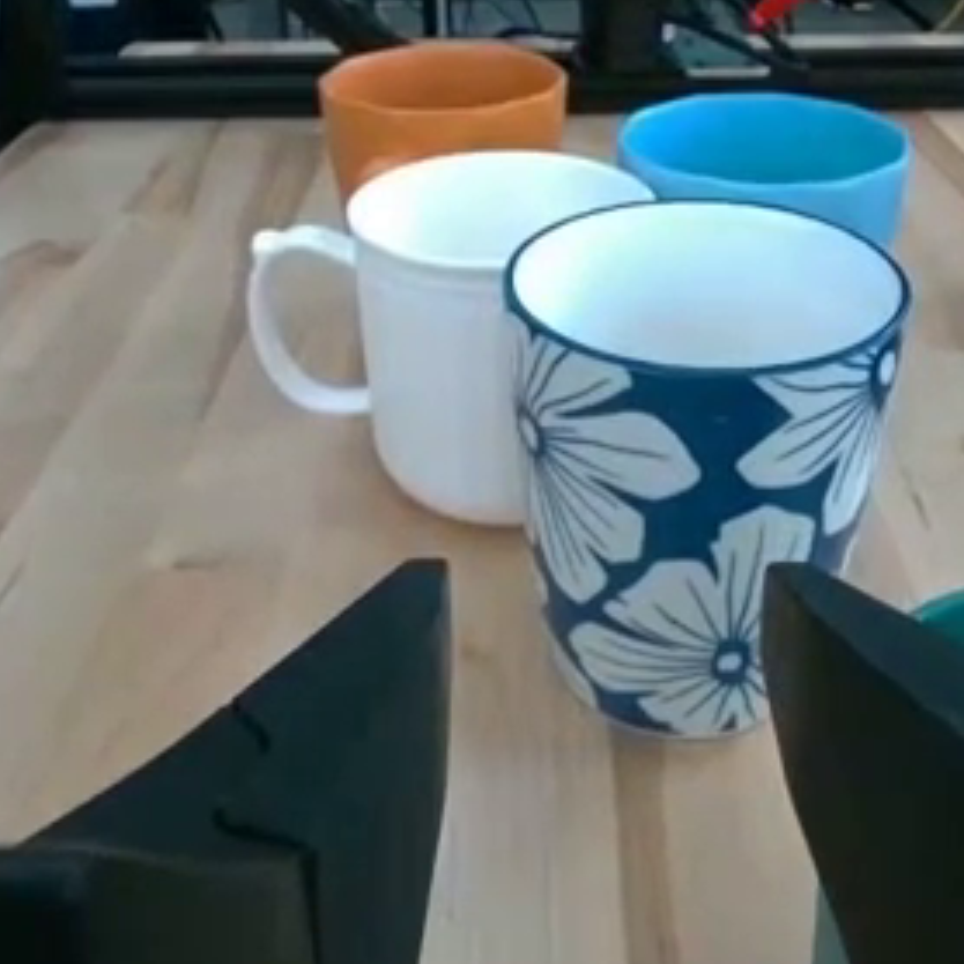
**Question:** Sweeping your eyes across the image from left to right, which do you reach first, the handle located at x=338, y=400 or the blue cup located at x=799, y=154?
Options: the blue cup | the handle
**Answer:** the handle

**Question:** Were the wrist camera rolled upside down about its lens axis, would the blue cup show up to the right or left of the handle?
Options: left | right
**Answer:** left

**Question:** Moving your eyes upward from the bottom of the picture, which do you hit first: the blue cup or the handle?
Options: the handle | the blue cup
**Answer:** the handle

